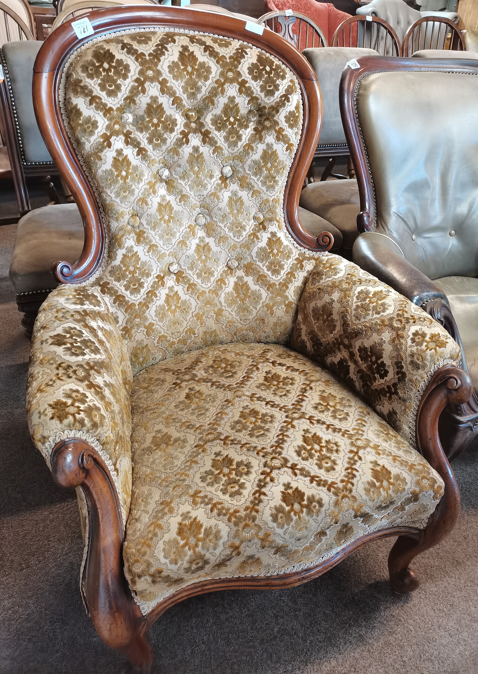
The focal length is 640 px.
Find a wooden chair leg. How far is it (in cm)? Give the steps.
Position in the image: (437, 458)
Edge pixels: (410, 590), (451, 367)
Apparent span = √((451 − 410)² + (590 − 367)²) = 227 px
Actual span ≈ 43.8 cm
Distance from the camera = focal length × actual span ÷ apparent span = 640 × 43.8 ÷ 227 = 123.5 cm
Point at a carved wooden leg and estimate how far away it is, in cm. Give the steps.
Position in the image: (104, 553)
Edge pixels: (71, 438), (138, 670)
Apparent span = √((138 − 71)² + (670 − 438)²) = 241 px
Actual span ≈ 39.5 cm
Distance from the camera = focal length × actual span ÷ apparent span = 640 × 39.5 ÷ 241 = 104.9 cm
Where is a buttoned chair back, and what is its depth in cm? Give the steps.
Position in the image: (188, 182)
Edge pixels: (161, 7), (215, 342)
Apparent span = √((215 − 161)² + (342 − 7)²) = 339 px
Actual span ≈ 74.9 cm
Distance from the camera = focal length × actual span ÷ apparent span = 640 × 74.9 ÷ 339 = 141.4 cm
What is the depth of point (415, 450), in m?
1.242
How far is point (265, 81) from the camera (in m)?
1.392
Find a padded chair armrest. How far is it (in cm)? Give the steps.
Position in the image: (81, 382)
Edge pixels: (61, 287), (123, 521)
Apparent span = √((123 − 61)² + (521 − 287)²) = 242 px
Actual span ≈ 42.4 cm
Distance from the camera = focal length × actual span ÷ apparent span = 640 × 42.4 ÷ 242 = 112.1 cm
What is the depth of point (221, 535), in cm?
106.9
